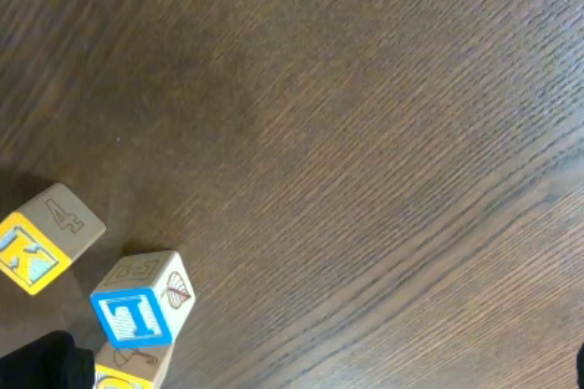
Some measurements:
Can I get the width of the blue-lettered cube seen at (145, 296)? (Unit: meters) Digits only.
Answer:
0.044
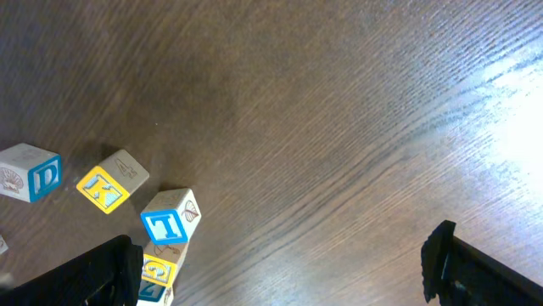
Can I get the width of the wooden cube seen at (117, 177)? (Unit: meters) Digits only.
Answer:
0.029
